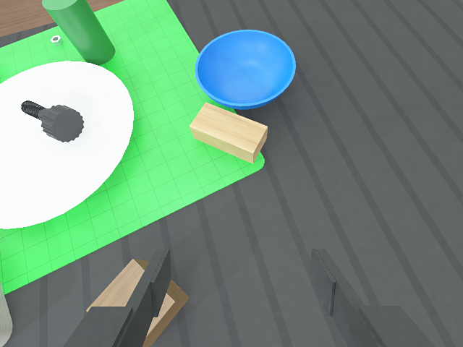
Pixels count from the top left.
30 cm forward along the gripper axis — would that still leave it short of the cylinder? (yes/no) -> no
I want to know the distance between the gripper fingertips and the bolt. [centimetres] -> 24.5 cm
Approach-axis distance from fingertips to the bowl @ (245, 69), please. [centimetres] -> 20.9 cm
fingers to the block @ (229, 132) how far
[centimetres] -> 14.7 cm
